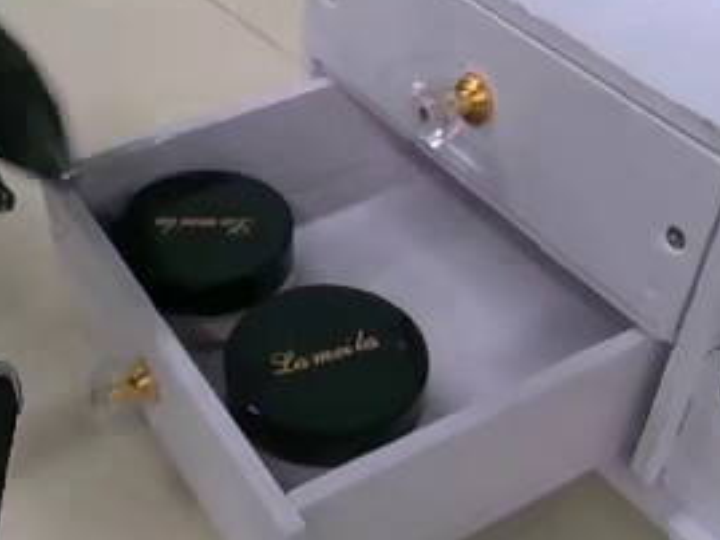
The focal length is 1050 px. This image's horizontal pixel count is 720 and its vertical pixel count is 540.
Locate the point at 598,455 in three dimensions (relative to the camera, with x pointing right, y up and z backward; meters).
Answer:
(0.063, -0.049, -0.286)

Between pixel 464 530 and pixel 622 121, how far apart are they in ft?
0.36

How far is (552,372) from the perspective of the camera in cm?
25.1

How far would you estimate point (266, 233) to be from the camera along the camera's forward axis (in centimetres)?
30.7

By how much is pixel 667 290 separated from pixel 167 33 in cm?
30.4

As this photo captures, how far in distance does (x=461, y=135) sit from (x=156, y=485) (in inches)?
4.95

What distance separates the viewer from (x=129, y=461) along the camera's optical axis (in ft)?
0.96

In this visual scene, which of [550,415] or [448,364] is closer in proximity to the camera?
[550,415]

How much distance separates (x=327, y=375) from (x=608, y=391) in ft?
0.23

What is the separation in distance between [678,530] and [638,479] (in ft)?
0.05

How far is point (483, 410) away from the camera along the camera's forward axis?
0.24m

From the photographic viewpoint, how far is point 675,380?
257 millimetres

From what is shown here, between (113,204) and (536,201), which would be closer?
(536,201)

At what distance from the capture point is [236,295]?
300mm

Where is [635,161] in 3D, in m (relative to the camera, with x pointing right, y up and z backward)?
(0.060, 0.024, -0.238)

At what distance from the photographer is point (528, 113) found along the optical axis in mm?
261

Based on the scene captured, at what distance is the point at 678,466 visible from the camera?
0.27 metres

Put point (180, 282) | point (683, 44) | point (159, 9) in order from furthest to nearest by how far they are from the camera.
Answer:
1. point (159, 9)
2. point (180, 282)
3. point (683, 44)

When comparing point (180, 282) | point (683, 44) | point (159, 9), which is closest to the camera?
point (683, 44)

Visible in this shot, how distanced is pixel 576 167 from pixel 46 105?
13.1 centimetres

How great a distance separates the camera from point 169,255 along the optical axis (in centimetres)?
30.1

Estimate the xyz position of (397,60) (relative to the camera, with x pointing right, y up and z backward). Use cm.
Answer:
(1.0, 5.8, -29.6)
